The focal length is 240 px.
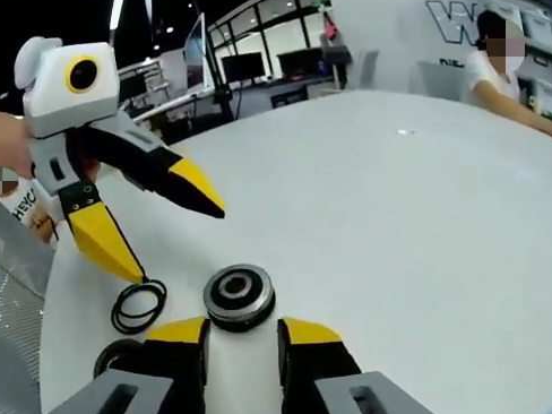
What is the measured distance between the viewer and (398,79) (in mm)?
1798

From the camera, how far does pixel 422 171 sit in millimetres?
263

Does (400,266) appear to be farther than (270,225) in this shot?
No

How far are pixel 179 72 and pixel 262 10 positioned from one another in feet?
6.951

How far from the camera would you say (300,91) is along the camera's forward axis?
2.092m

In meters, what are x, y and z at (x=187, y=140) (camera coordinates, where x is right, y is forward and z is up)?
(-0.234, 0.589, 0.177)

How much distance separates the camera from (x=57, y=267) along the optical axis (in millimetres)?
189

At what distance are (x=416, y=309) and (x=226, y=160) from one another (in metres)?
0.349

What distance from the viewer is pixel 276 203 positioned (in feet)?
0.812

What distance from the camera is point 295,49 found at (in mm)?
3160

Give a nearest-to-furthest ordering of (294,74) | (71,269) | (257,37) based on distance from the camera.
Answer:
(71,269)
(294,74)
(257,37)

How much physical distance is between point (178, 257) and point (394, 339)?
177 millimetres

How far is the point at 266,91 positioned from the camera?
6.455 feet

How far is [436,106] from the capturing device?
0.598 meters

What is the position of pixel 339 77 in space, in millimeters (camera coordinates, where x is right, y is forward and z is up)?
(710, 2185, 1339)

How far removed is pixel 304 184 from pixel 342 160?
85 mm

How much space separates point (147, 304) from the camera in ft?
0.485

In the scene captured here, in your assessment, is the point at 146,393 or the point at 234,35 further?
the point at 234,35

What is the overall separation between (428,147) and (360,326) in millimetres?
327

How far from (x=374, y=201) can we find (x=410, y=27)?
7.637 feet

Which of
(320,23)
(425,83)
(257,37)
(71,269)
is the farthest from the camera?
(257,37)

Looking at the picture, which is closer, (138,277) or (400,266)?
(138,277)

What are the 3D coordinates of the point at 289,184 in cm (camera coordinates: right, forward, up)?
(1.5, 27.8, 2.6)
